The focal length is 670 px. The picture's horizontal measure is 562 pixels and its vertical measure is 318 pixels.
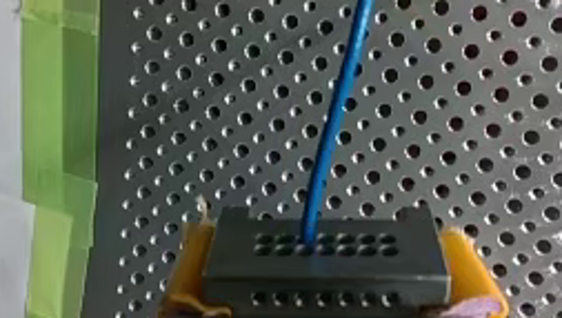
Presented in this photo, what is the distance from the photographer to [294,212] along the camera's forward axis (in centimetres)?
40.3

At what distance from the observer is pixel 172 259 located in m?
0.439

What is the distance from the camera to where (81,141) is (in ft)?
1.401

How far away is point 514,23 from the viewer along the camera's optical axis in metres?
0.347

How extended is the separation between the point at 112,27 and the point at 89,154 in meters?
0.082

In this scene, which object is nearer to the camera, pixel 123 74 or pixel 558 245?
pixel 558 245

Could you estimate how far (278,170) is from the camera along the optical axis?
398 mm

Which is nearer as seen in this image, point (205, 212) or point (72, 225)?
point (205, 212)

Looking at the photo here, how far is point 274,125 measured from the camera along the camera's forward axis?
0.394 metres

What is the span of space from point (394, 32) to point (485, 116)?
68 millimetres

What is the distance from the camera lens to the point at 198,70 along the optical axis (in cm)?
39.4

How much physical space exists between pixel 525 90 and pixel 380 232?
25.8cm

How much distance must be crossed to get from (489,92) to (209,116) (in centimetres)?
16.2

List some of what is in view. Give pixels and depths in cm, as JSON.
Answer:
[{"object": "grey connector", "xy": [325, 259], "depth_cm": 11.5}]

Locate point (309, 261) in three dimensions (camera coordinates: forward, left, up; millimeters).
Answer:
(115, -5, -18)

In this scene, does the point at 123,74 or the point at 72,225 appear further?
the point at 72,225

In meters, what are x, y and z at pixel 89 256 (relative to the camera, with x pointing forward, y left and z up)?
(0.449, 0.125, -0.064)

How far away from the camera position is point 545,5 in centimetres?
33.8
